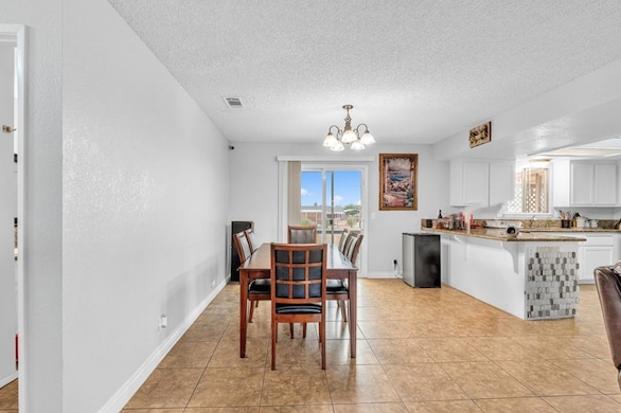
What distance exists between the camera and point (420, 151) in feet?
19.1

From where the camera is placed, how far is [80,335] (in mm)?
1515

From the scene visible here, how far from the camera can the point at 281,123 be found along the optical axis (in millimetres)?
4382

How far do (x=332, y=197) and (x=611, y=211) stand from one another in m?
5.20

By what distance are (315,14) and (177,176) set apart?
1.81 meters

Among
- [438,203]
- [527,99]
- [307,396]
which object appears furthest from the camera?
[438,203]

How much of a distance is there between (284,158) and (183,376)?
398cm

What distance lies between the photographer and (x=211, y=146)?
167 inches

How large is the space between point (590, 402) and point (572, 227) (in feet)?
15.7

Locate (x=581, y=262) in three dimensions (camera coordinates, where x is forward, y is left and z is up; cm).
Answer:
(531, -446, -92)

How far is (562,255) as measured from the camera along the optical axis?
3.64 meters

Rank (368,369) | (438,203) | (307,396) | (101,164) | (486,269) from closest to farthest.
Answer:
(101,164) → (307,396) → (368,369) → (486,269) → (438,203)

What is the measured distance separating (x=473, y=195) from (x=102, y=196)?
5.41 m

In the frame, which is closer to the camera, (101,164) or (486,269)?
(101,164)

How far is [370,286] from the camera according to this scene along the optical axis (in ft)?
16.6

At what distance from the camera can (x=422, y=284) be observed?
16.5 feet

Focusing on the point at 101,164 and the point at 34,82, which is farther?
the point at 101,164

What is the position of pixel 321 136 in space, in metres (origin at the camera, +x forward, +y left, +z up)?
(5.09, -0.17, 1.13)

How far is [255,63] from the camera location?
8.46ft

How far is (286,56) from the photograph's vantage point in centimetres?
248

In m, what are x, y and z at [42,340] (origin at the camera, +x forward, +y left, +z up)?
(1.40, 1.23, -0.61)

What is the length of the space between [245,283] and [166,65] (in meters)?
1.92

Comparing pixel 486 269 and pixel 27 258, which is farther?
pixel 486 269
